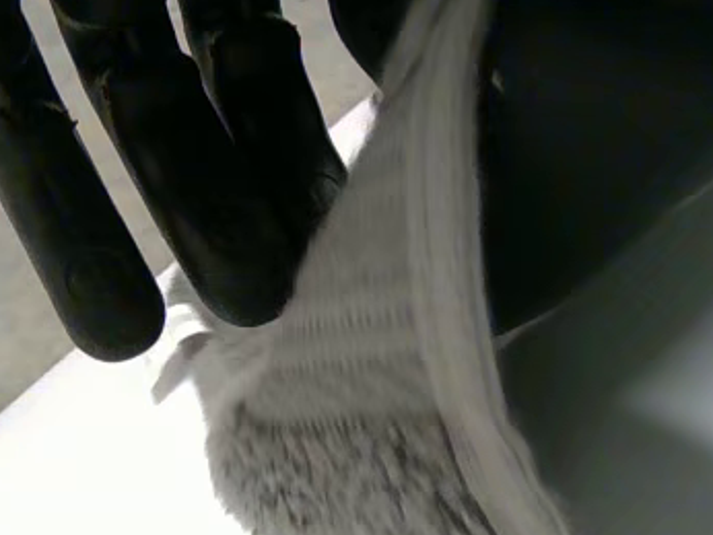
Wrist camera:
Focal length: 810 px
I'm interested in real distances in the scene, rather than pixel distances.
Going straight from the spot at pixel x=5, y=231 to the spot at pixel x=108, y=379 covers nineteen centimetres.
The 3D distance between the spot at pixel x=149, y=464 and the spot at pixel x=38, y=383 comes to thirty-two centimetres.
Given the spot at pixel x=56, y=457 and the spot at pixel x=38, y=383, the farther one from the lens is the spot at pixel x=38, y=383.
Out of the spot at pixel x=330, y=87 and the spot at pixel x=108, y=379, the one further from the camera is the spot at pixel x=330, y=87.
Measured from the camera, the spot at pixel x=5, y=231 is fifty-nine centimetres away.
